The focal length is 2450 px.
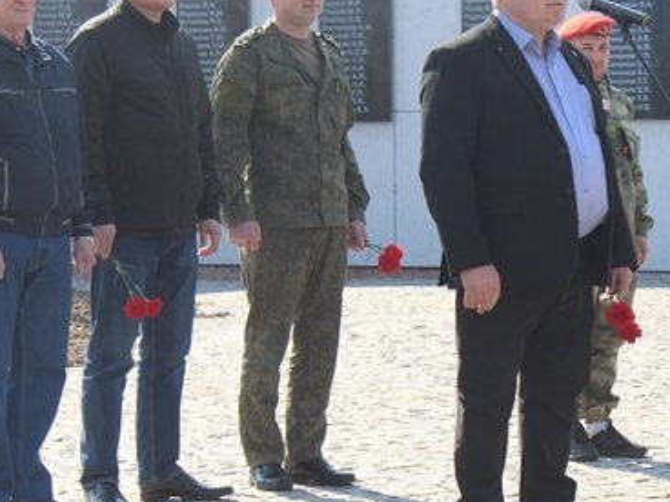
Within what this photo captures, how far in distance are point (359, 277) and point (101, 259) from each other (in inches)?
439

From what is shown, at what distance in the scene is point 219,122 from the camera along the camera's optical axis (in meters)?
9.17

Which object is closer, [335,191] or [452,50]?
[452,50]

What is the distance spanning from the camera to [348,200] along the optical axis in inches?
372

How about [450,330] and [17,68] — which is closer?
[17,68]

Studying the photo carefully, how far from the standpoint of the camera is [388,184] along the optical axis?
19939mm

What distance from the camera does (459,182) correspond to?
24.4 feet

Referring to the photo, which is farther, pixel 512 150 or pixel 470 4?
pixel 470 4

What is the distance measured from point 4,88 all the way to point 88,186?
1.80 feet

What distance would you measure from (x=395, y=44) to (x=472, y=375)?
41.0 feet

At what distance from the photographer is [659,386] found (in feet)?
40.4

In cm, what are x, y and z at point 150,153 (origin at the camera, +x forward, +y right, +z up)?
(873, -65, 34)

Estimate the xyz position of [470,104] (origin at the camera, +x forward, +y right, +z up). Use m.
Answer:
(7.50, 0.41, 0.45)

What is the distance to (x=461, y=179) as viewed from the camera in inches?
293

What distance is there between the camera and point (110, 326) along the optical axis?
28.7 ft

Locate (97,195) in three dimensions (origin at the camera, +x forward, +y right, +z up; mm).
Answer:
(8607, -825, 193)

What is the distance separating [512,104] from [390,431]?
3536 millimetres

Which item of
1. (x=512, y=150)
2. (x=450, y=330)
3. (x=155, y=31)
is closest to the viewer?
(x=512, y=150)

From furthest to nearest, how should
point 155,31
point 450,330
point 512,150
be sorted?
point 450,330, point 155,31, point 512,150

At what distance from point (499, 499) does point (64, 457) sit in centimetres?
303

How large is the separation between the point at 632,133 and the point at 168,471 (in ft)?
7.94

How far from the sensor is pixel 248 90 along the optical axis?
9184mm

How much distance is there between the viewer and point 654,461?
9.80m
